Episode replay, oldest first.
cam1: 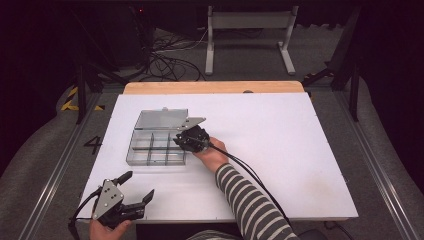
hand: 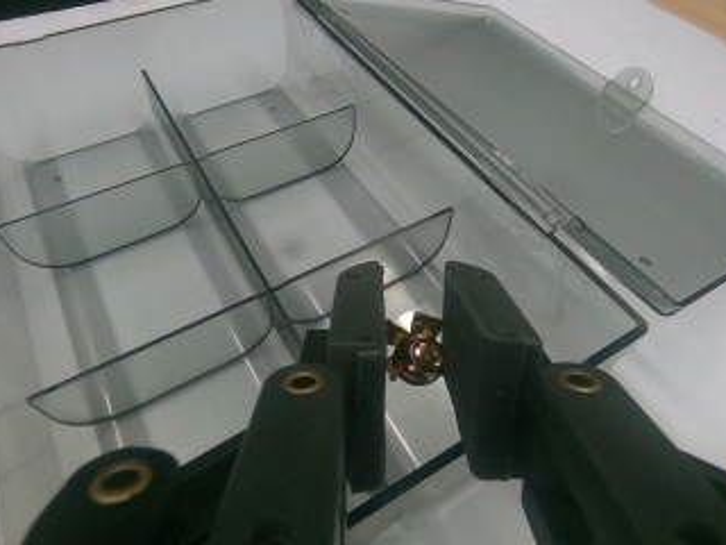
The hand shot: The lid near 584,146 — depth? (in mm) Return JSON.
{"result_mm": 206}
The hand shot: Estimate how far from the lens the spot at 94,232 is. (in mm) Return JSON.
{"result_mm": 158}
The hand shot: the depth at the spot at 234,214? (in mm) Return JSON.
{"result_mm": 178}
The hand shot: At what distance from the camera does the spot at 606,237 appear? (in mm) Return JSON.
{"result_mm": 178}
